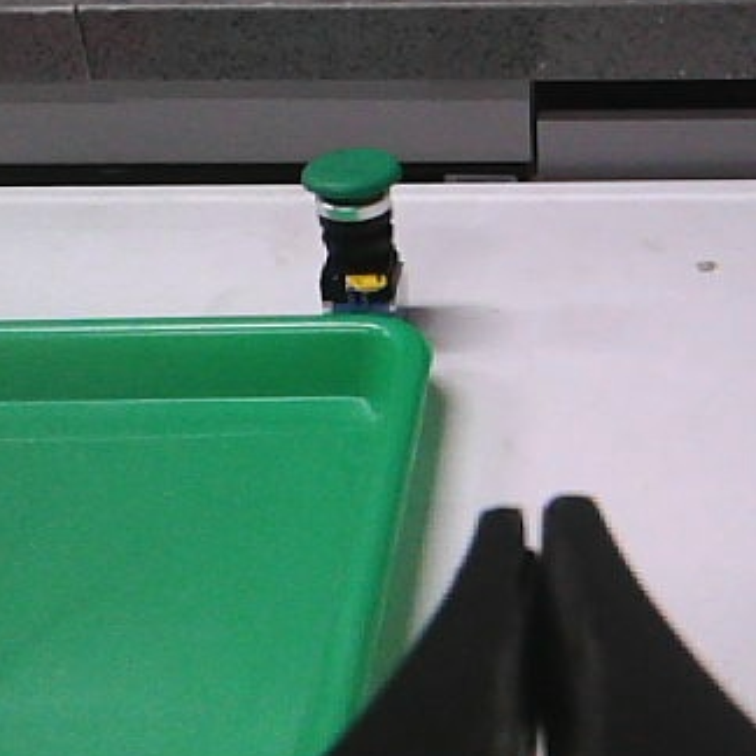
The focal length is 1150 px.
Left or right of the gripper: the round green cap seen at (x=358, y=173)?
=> left
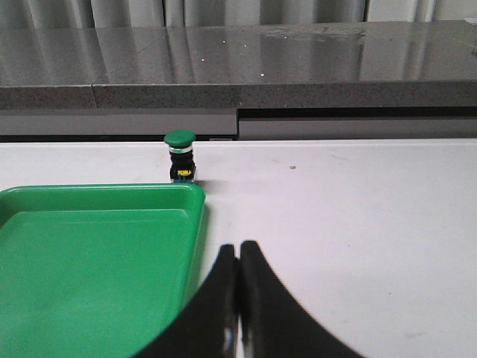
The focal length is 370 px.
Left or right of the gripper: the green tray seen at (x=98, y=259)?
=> left
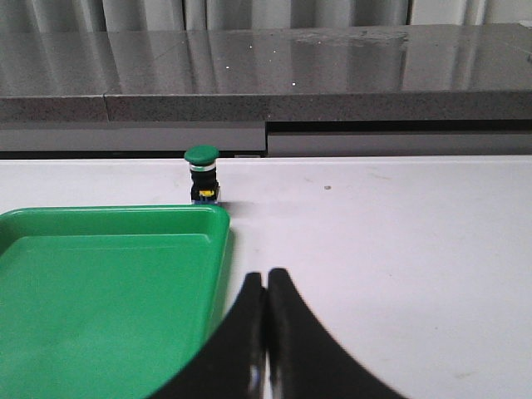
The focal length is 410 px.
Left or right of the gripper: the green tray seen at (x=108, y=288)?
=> left
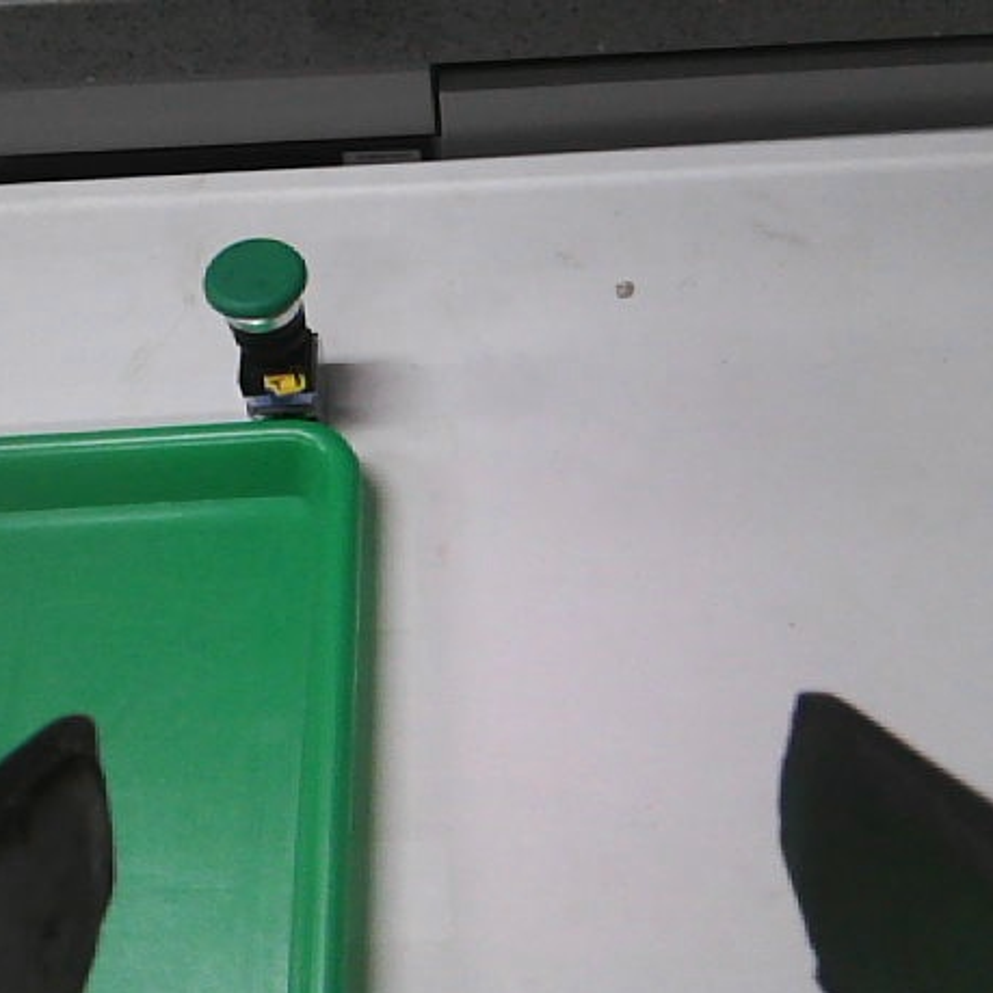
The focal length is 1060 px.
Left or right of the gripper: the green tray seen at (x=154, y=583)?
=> left
